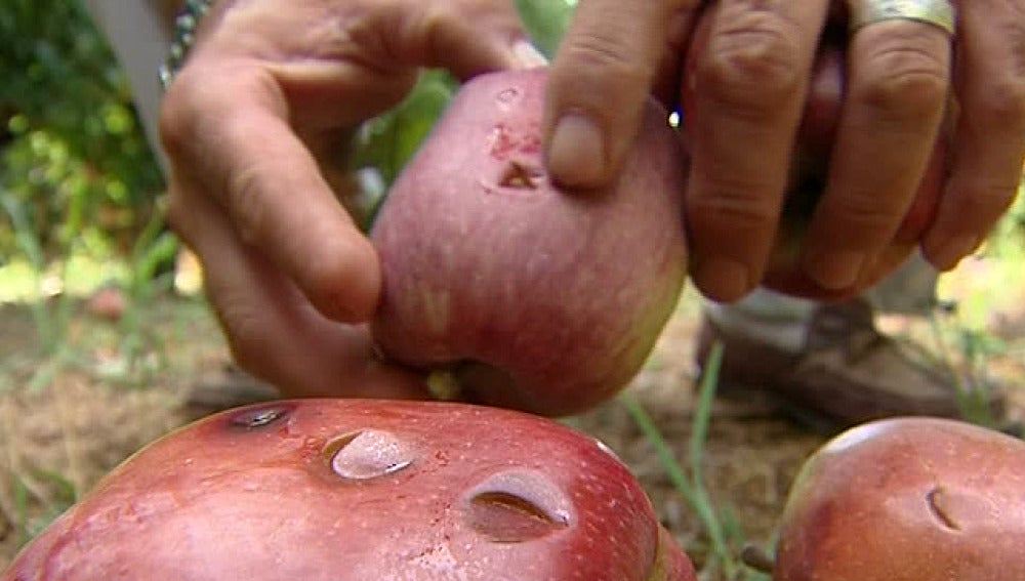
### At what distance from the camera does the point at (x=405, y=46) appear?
460mm.

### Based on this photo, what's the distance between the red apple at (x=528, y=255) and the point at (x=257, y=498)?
102mm.

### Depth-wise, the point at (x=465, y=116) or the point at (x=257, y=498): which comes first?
The point at (x=257, y=498).

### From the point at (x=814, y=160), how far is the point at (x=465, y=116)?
82mm.

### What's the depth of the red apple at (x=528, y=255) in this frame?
390mm.

